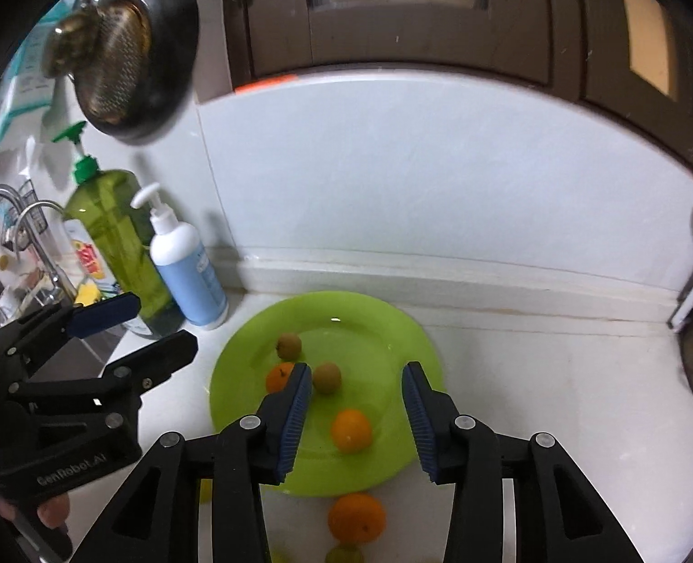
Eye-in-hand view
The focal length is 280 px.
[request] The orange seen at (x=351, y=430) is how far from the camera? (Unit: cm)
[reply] 19.0cm
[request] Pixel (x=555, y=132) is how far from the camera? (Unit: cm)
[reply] 17.3cm
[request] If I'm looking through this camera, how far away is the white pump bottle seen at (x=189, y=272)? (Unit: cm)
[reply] 26.0cm
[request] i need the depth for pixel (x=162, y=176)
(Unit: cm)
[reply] 28.2cm
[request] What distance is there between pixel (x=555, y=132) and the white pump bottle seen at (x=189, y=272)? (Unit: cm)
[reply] 38.1cm
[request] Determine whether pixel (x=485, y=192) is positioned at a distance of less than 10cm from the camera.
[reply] No
